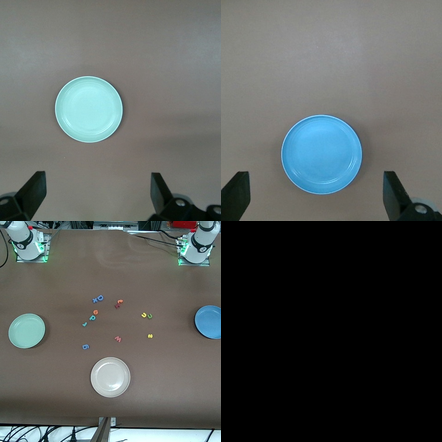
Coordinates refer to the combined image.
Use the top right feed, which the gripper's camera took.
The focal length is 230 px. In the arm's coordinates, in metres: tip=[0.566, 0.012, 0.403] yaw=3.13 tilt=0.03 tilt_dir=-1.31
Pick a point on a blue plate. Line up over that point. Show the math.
Blue plate: pixel (321, 155)
Going straight down, the gripper lands at: (329, 105)
Offset right in the image ≈ -0.022 m
Offset up in the image ≈ -0.123 m
Image right, in the arm's axes = (cos(yaw), sin(yaw)) = (cos(3.13), sin(3.13)) = (-1.000, 0.012)
Image up, in the arm's axes = (-sin(yaw), cos(yaw)) = (-0.012, -1.000)
Move = offset right × image right + offset up × image up = -0.022 × (-1.000, 0.012) + (-0.123) × (-0.012, -1.000) = (0.023, 0.123) m
New position = tip + move = (0.566, 0.012) + (0.023, 0.123) = (0.589, 0.135) m
Length of the move = √(0.023² + 0.123²) = 0.125 m
Lined up before moving (within 0.02 m)? 0.125 ≥ 0.02, so no
